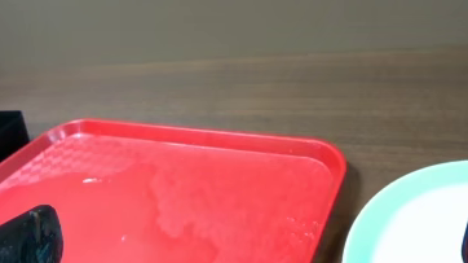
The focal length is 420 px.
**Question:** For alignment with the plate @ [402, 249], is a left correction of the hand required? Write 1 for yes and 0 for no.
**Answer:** 0

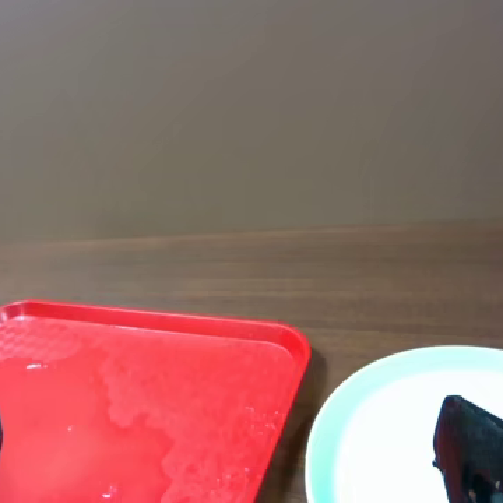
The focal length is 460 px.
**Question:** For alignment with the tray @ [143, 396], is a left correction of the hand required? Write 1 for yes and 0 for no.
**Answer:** 1

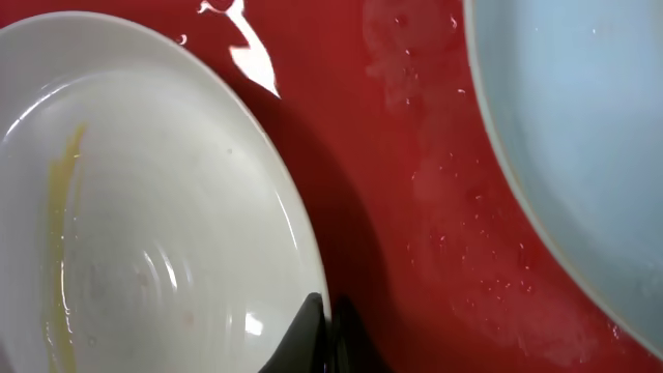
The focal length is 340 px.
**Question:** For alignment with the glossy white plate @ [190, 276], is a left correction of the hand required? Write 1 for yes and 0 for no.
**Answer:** 1

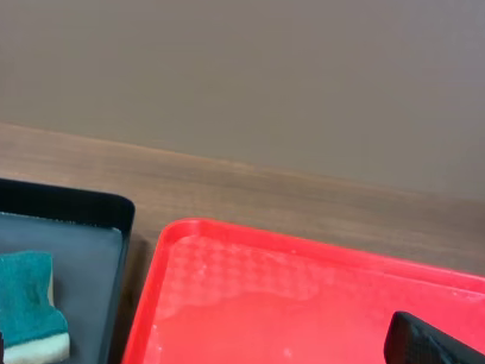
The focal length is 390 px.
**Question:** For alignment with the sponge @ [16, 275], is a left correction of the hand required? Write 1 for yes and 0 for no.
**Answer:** 1

